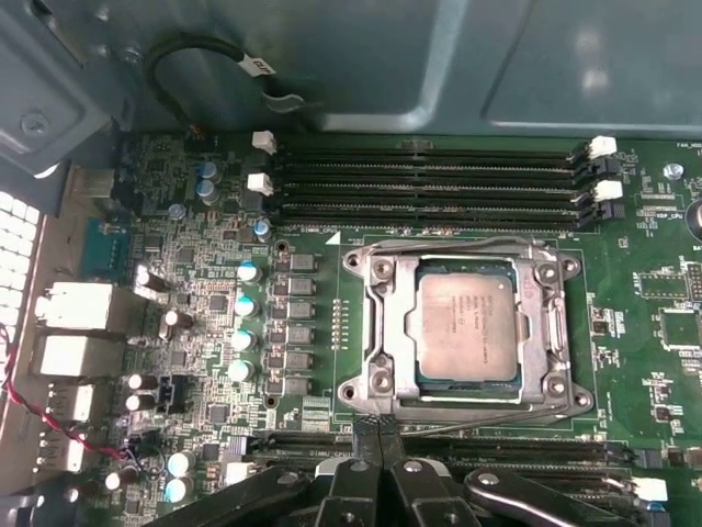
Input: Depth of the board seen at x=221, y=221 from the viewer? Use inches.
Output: 7.8in.
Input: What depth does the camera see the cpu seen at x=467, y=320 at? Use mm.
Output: 176mm.
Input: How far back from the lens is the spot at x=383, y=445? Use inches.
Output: 5.1in.
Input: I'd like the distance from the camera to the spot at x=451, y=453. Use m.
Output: 0.168m.
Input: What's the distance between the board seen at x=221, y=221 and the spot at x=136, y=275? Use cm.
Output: 4.4cm.
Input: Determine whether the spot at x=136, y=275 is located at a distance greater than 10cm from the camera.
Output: Yes.
